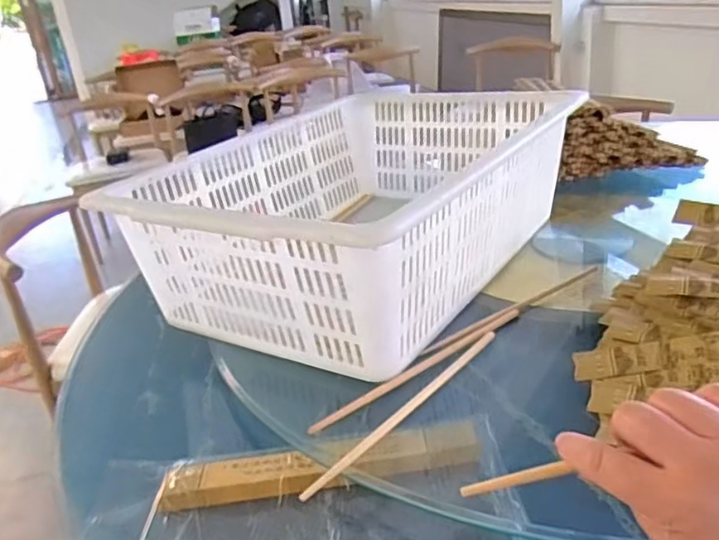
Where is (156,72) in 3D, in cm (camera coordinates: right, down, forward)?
(-79.9, -77.9, 246.9)

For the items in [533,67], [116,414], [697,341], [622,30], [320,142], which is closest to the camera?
[697,341]

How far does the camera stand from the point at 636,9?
6.610 ft

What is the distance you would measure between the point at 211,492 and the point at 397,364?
187mm

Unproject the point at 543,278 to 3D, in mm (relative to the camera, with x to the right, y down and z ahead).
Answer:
(209, 10, 709)

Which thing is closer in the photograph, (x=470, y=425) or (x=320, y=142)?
(x=470, y=425)

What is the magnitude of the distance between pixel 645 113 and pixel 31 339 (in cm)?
141.9

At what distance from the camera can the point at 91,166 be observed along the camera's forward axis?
89.66 inches

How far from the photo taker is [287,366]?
2.099ft

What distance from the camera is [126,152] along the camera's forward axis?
224.0 centimetres

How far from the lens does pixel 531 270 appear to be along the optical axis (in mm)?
725

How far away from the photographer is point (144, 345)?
723 mm

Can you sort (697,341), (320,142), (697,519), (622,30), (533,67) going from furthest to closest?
(533,67) > (622,30) > (320,142) > (697,341) > (697,519)

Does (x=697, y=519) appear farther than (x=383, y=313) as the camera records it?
No

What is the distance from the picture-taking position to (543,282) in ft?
2.304

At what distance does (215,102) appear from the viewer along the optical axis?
7.411 feet

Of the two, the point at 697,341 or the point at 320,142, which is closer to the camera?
the point at 697,341

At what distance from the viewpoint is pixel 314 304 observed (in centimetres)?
54.6

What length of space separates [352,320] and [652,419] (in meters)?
0.269

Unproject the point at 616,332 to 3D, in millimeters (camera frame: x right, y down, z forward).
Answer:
(219, 53, 533)

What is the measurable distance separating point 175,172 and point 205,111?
61.92 inches

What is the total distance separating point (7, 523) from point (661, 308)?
1.469 meters

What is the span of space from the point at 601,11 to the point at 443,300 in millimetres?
1919
